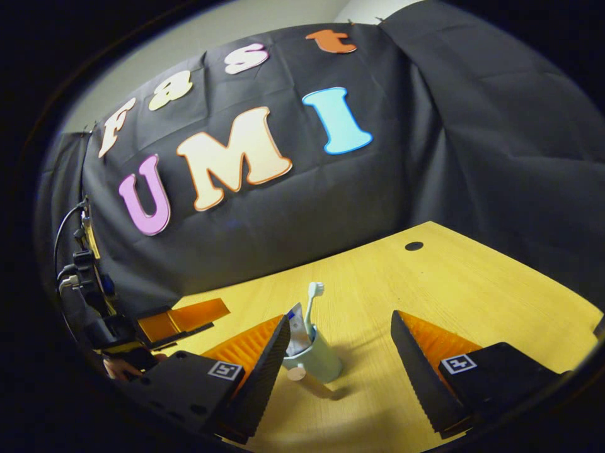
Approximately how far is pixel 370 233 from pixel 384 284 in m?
0.32

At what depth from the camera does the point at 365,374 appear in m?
0.17

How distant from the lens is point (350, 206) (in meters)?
0.65

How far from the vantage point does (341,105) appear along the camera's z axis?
630 millimetres

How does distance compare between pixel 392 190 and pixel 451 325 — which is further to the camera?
pixel 392 190

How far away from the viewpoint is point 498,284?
0.621ft

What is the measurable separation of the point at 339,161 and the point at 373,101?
331 mm

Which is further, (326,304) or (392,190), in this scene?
(392,190)

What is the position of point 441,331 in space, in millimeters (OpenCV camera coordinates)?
(82, 74, 85)

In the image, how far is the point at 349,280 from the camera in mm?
436

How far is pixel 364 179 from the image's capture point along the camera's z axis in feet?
2.08

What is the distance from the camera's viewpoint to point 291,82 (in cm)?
63.6

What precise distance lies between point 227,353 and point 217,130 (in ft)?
2.69

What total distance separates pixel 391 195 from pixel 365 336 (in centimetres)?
54.5

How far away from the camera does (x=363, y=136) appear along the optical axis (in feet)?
2.09

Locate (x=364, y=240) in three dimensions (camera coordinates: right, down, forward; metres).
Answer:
(0.211, 0.053, 0.665)

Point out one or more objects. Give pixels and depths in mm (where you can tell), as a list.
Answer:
- desk (470, 296): 208 mm
- toothbrush (314, 290)
- cup (318, 359): 173 mm

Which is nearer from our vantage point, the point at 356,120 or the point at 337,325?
the point at 337,325
